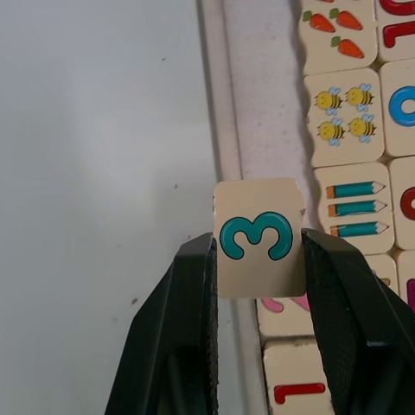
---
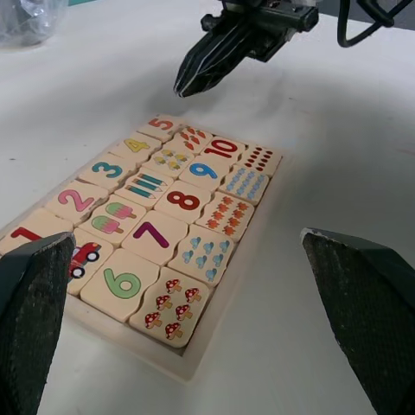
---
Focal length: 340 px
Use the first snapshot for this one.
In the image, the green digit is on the right.
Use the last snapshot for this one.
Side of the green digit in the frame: left.
